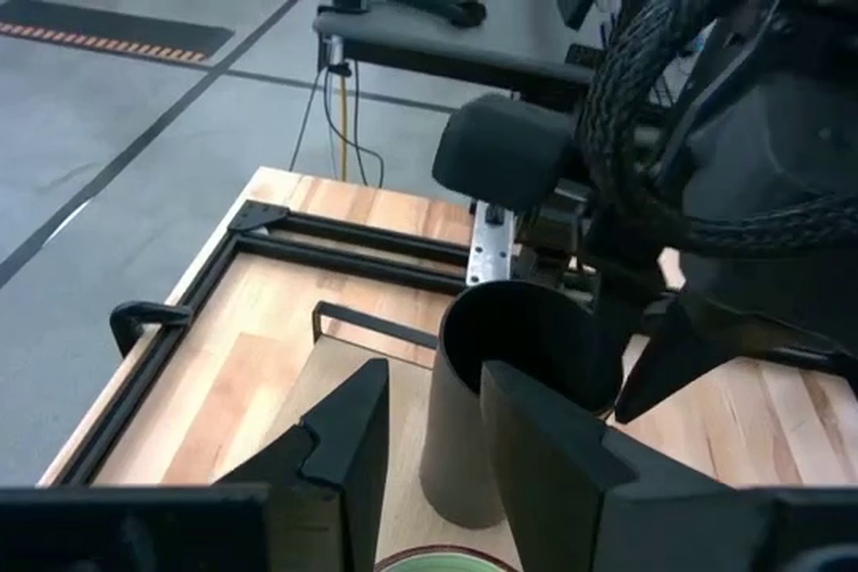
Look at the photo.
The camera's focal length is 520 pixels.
Q1. Depth estimate for the black cup at x=459, y=437, please. Give it in meters.
A1. 0.219 m

Q2. What side-to-side motion aligns the claw with the black cup at x=459, y=437, in meters?
A2. right by 0.019 m

